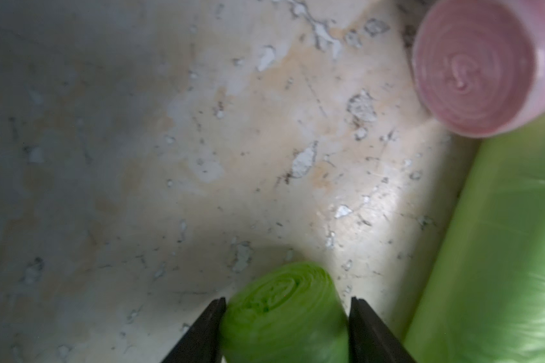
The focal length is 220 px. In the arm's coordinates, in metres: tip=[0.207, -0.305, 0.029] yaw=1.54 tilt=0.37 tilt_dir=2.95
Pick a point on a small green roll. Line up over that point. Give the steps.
Small green roll: at (283, 330)
Spot straight below the gripper: (291, 310)
Error right in the image ≈ -0.003 m
Error up in the image ≈ 0.008 m (as if seen from straight overhead; perspective puts the point's pixel below the landing spot)
Image right, in the arm's axes = (cos(yaw), sin(yaw)) = (cos(1.54), sin(1.54)) = (0.031, 1.000)
Image up, in the arm's axes = (-sin(yaw), cos(yaw)) = (-1.000, 0.031)
Move = error right × image right + error up × image up = -0.003 × (0.031, 1.000) + 0.008 × (-1.000, 0.031) = (-0.008, -0.003) m
Target = tip + move = (0.207, -0.305) + (-0.008, -0.003) = (0.199, -0.308) m
Distance to move = √((-0.008)² + (-0.003)²) = 0.009 m
Already lined up (within 0.02 m)? 0.009 < 0.02, so yes
